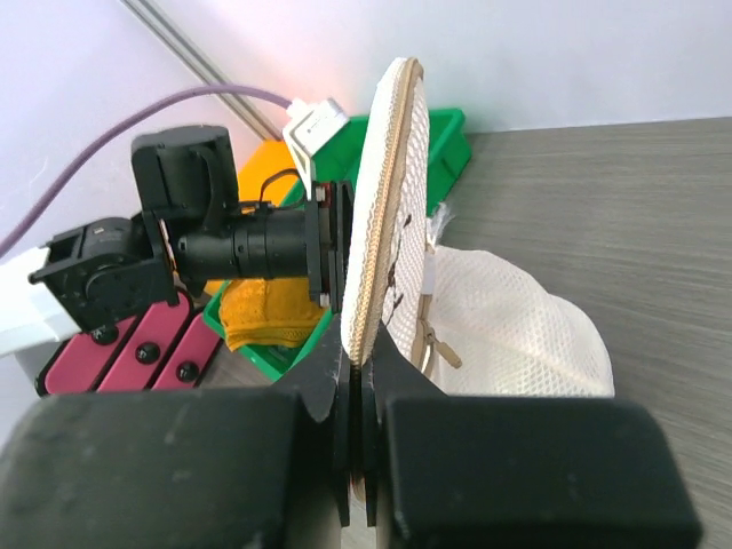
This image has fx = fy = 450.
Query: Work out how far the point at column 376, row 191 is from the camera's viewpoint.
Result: 103 mm
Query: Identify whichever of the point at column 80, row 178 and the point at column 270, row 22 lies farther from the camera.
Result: The point at column 80, row 178
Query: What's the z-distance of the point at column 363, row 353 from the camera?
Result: 101 mm
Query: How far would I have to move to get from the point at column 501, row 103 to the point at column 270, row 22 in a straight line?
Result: 327 mm
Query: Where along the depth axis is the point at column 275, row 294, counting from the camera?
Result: 535 mm
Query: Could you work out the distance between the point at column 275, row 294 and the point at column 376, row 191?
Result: 448 mm
